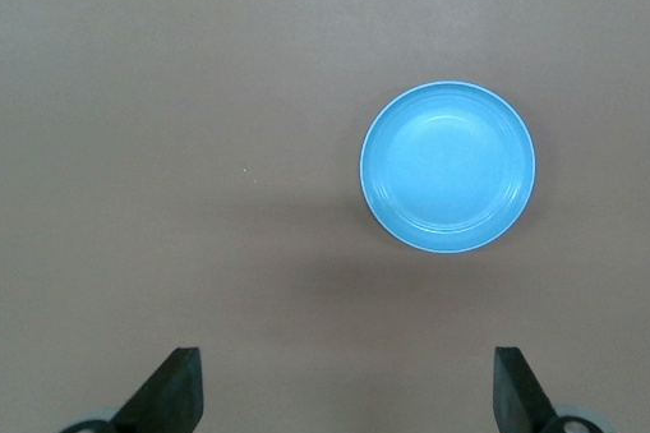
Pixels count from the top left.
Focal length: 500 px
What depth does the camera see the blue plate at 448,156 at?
Approximately 57.6cm.
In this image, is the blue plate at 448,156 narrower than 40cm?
yes
